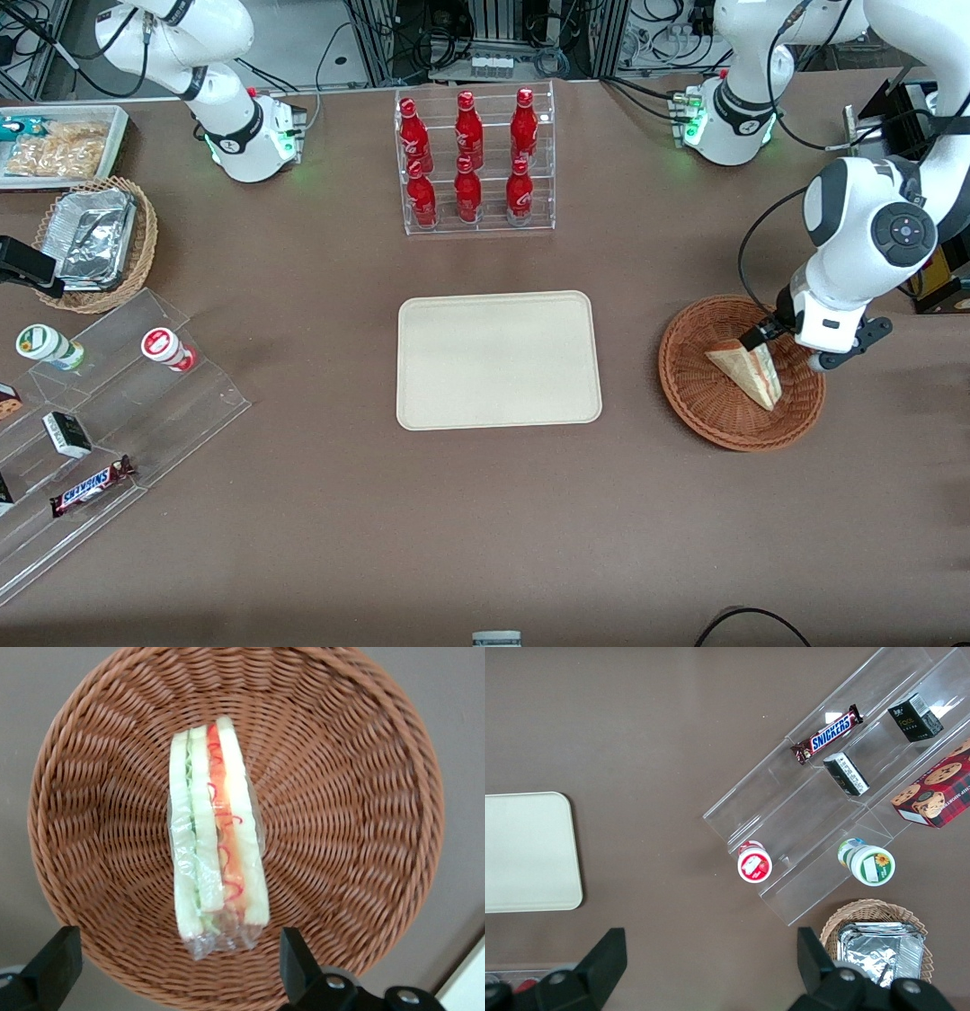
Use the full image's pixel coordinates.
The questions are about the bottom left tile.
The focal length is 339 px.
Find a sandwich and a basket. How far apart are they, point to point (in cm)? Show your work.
Sandwich: pixel (214, 844), depth ≈ 19.2 cm
Basket: pixel (101, 784), depth ≈ 27.7 cm
Offset in the image plane ≈ 10.1 cm
Depth offset = 27.7 - 19.2 = 8.5 cm
Total distance = √(offset in the image plane² + depth offset²) = √(10.1² + 8.5²) = 13.2 cm
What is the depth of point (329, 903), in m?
0.289
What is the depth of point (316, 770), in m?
0.265
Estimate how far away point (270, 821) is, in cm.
27.6
